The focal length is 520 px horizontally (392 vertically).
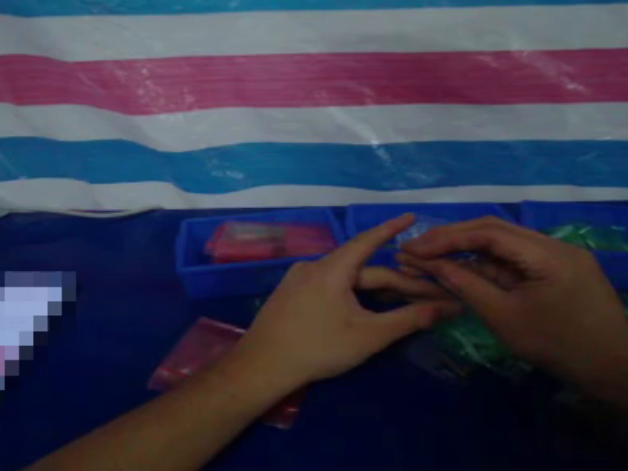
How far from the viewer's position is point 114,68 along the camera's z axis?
18.85 inches

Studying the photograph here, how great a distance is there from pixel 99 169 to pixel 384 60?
37.3 cm

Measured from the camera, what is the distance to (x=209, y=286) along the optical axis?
0.445 meters

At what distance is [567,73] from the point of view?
0.545 metres

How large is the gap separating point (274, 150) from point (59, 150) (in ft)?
0.883

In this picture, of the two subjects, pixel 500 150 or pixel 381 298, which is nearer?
pixel 381 298

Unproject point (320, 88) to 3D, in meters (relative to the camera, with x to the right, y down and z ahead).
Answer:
(0.006, -0.208, 0.534)

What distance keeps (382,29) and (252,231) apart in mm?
302

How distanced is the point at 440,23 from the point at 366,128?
15.5cm

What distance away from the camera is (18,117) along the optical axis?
0.559 metres

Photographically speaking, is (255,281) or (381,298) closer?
(381,298)

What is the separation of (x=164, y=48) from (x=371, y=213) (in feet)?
0.986

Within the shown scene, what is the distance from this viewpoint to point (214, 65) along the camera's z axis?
1.648ft

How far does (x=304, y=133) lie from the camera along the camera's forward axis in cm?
56.4

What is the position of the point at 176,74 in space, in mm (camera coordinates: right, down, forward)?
(-142, -220, 504)

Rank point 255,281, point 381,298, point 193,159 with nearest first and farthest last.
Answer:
point 381,298 → point 255,281 → point 193,159

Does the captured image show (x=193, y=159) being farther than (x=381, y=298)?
Yes

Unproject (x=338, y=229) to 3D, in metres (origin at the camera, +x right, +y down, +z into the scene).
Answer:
(0.020, -0.008, 0.475)

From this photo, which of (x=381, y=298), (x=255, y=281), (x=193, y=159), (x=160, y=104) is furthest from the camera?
(x=193, y=159)

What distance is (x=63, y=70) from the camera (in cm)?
48.0

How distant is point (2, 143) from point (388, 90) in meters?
0.475

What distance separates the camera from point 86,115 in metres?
0.538

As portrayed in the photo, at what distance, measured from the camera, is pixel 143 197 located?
62.9 centimetres
